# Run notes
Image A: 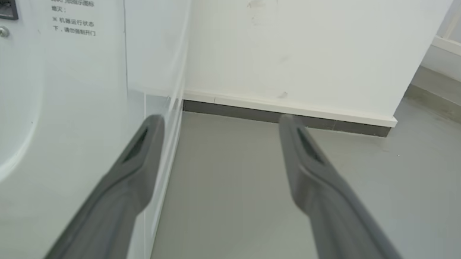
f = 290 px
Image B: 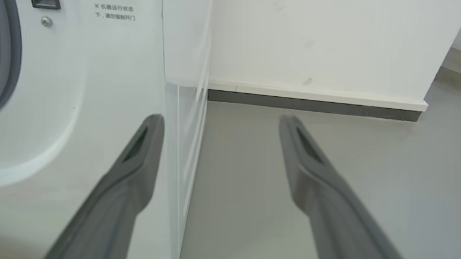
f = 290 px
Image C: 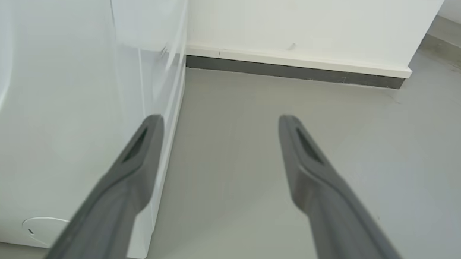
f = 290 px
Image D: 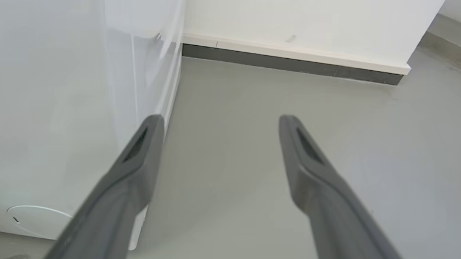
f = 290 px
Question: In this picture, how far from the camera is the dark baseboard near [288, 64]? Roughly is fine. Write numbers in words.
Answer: Ninety-one centimetres.

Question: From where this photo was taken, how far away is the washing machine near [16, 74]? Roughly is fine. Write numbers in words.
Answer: Twenty-one centimetres.

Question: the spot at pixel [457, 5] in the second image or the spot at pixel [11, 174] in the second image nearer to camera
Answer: The spot at pixel [11, 174] in the second image.

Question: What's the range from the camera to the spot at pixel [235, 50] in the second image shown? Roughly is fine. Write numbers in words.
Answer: Eighty-eight centimetres.

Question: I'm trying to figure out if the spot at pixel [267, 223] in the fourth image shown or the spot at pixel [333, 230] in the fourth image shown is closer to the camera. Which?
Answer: The spot at pixel [333, 230] in the fourth image shown.

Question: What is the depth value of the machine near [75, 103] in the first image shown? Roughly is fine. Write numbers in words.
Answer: Twenty-four centimetres.

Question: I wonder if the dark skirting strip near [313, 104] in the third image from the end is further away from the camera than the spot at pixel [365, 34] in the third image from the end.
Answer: Yes.

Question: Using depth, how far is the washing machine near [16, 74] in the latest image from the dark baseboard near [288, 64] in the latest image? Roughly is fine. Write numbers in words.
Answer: Seventy-nine centimetres.

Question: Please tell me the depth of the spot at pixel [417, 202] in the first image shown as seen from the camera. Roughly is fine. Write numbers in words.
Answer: Eighty-one centimetres.

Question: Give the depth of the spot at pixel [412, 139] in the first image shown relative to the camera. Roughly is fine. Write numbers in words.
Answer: One hundred four centimetres.

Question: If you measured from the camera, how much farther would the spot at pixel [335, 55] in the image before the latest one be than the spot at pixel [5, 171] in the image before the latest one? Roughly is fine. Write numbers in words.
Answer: Fifty-seven centimetres.

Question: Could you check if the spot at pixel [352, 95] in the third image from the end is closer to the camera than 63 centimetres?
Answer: No.

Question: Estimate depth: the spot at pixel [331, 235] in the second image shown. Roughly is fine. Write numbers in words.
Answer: Seven centimetres.

